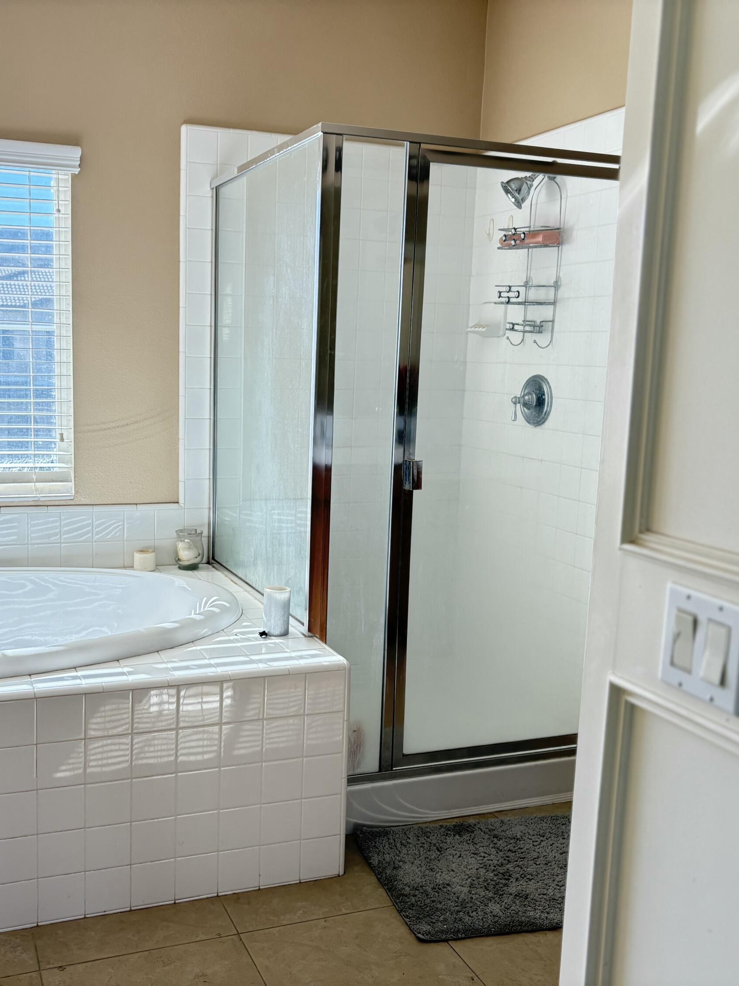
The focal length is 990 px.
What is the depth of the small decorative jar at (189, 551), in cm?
351.4
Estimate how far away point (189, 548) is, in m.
3.46
